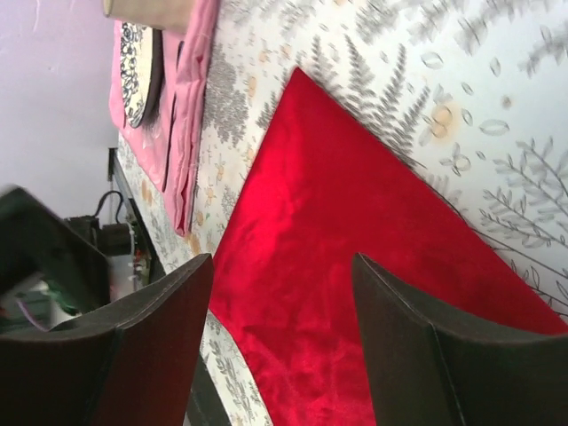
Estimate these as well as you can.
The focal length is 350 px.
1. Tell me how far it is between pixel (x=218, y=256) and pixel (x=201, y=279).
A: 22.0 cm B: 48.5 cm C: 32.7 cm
A: 22.0 cm
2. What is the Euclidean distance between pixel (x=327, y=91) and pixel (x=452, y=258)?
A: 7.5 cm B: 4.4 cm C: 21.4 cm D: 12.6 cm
D: 12.6 cm
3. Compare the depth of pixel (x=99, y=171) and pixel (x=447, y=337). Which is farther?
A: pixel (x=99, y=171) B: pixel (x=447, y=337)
A: pixel (x=99, y=171)
